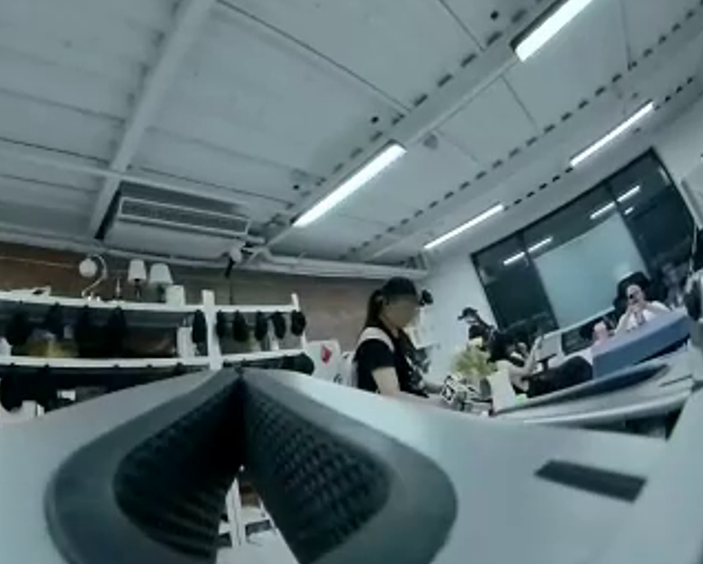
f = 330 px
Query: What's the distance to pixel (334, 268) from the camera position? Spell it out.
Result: four hundred fifty-eight centimetres
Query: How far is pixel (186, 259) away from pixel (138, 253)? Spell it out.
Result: fifty-two centimetres
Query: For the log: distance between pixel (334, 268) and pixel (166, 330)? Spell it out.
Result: two hundred forty centimetres
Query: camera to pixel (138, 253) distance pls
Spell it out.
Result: two hundred eighty centimetres
